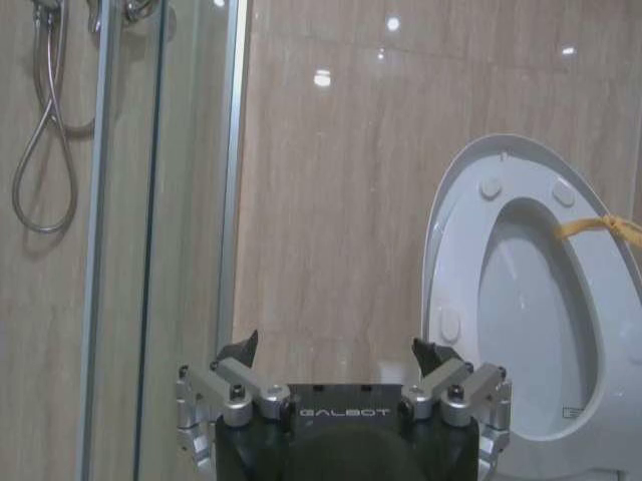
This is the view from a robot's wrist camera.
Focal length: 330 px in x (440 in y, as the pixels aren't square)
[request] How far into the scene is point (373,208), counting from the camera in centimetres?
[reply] 86.3 cm.
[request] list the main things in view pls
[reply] A toilet with its seat up, a yellow strap, a glass shower partition, a shower hose and a black and silver gripper.
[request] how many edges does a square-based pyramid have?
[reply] Eight edges
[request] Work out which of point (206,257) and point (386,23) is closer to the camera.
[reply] Point (206,257).
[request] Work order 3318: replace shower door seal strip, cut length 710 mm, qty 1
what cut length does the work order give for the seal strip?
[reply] The cut length is 710 mm.
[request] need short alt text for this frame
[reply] Robot gripper beside a toilet and glass shower
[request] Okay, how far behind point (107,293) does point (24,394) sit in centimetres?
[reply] 38.9 cm.
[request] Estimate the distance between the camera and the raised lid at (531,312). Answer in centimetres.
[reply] 58.7 cm.
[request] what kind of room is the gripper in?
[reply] It's in a bathroom with beige, glossy tiled walls.
